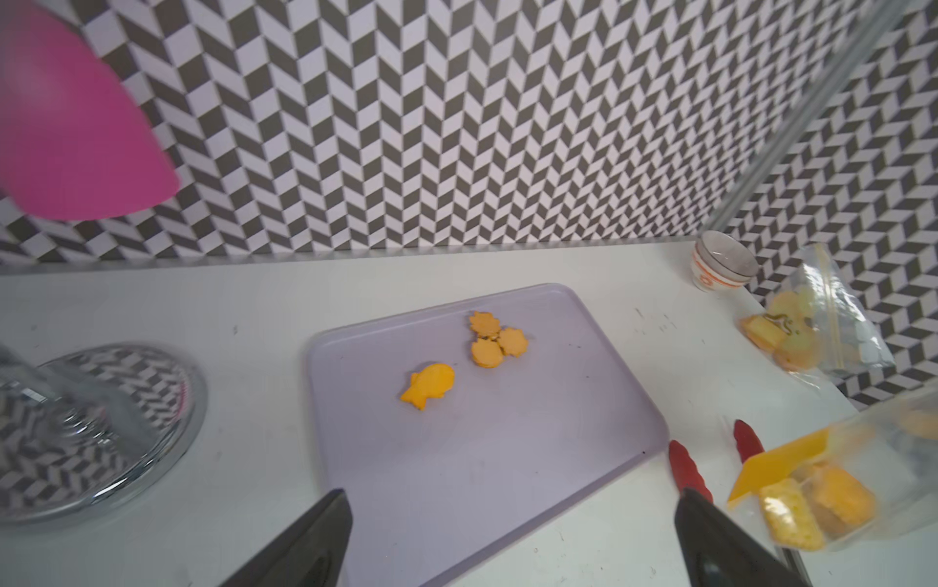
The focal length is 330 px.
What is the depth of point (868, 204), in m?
0.560
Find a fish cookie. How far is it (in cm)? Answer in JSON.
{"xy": [429, 387], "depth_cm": 37.1}
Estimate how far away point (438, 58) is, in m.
0.385
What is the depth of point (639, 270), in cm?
64.0
